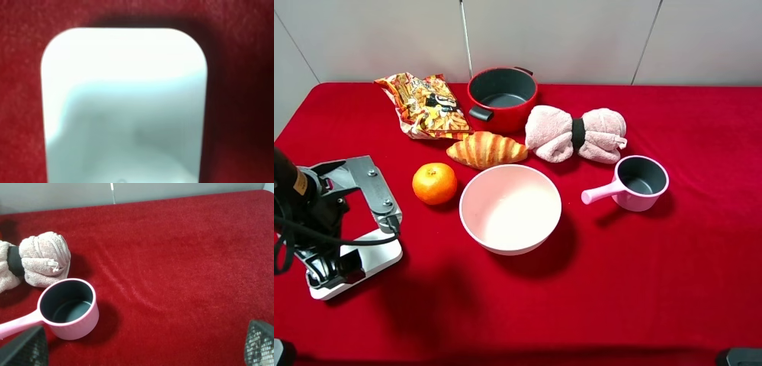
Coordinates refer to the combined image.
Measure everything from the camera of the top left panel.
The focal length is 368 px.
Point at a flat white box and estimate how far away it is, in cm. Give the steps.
Position in the image: (123, 152)
Edge pixels: (46, 159), (200, 159)
Size in the image = 200 - 46 = 154 px
Real size: about 6.1 cm
Depth = focal length * real size / size in the image = 368 * 6.1 / 154 = 14.6 cm
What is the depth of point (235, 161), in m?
0.17
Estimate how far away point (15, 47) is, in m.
0.16
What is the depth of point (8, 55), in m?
0.16
